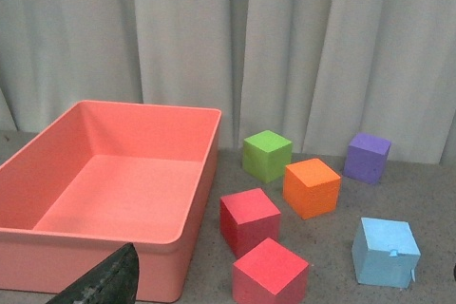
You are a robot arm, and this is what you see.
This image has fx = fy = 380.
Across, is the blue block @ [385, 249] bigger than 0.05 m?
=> Yes.
